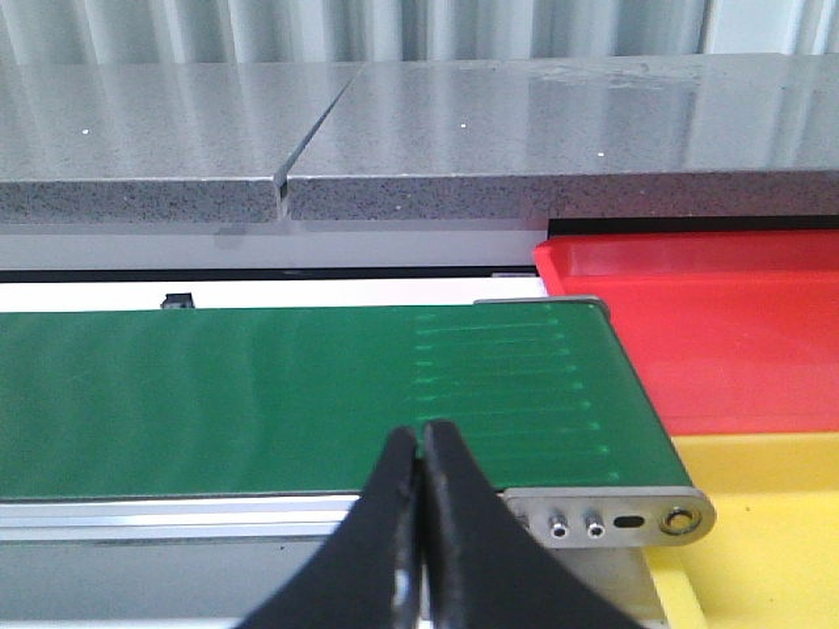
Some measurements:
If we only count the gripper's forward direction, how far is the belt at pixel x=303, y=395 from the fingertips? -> 6.9 in.
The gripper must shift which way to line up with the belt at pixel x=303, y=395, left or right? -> Left.
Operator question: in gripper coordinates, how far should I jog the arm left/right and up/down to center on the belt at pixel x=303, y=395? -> Left: 2.3 in, then down: 3.2 in.
